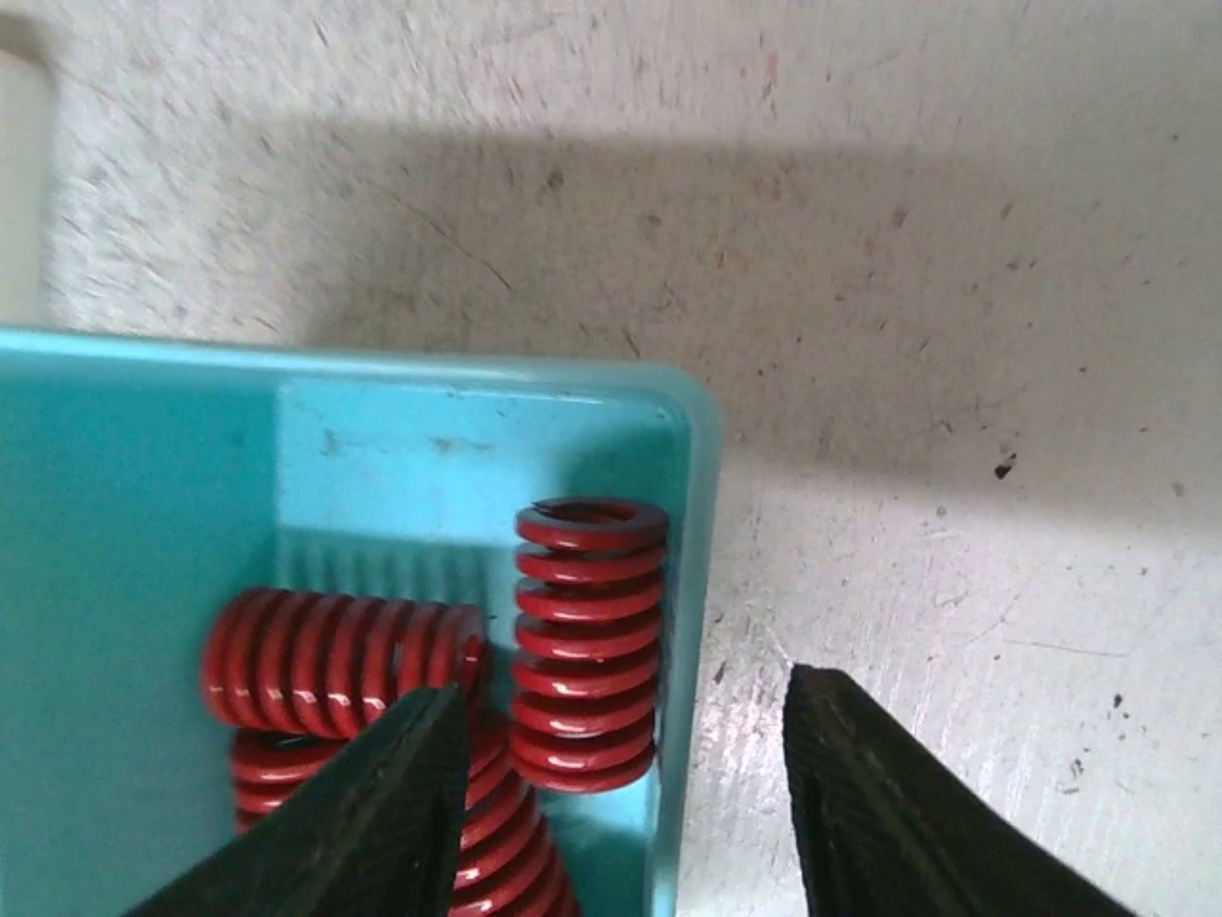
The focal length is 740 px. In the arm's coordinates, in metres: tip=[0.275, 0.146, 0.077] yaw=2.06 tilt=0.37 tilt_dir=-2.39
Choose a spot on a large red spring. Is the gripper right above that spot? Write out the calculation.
Large red spring: pixel (592, 558)
Where the gripper would land: (637, 611)
Error right in the picture ≈ -0.007 m
Error up in the picture ≈ 0.010 m
Picture right, in the arm's axes = (cos(yaw), sin(yaw)) = (cos(2.06), sin(2.06)) = (-0.470, 0.883)
Picture up, in the arm's axes = (-sin(yaw), cos(yaw)) = (-0.883, -0.470)
Move = error right × picture right + error up × picture up = -0.007 × (-0.470, 0.883) + 0.010 × (-0.883, -0.470) = (-0.006, -0.011) m
New position = tip + move = (0.275, 0.146) + (-0.006, -0.011) = (0.269, 0.135) m
Distance to move = √((-0.006)² + (-0.011)²) = 0.013 m
Lined up (within 0.02 m)? 0.013 < 0.02, so yes
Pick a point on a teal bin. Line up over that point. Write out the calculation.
Teal bin: pixel (180, 476)
Where the gripper would land: (637, 611)
Error right in the picture ≈ -0.088 m
Error up in the picture ≈ 0.024 m
Picture right, in the arm's axes = (cos(yaw), sin(yaw)) = (cos(2.06), sin(2.06)) = (-0.470, 0.883)
Picture up, in the arm's axes = (-sin(yaw), cos(yaw)) = (-0.883, -0.470)
Move = error right × picture right + error up × picture up = -0.088 × (-0.470, 0.883) + 0.024 × (-0.883, -0.470) = (0.020, -0.089) m
New position = tip + move = (0.275, 0.146) + (0.020, -0.089) = (0.295, 0.057) m
Distance to move = √(0.020² + (-0.089)²) = 0.091 m
Lined up to begin with (within 0.02 m)? 0.091 ≥ 0.02, so no
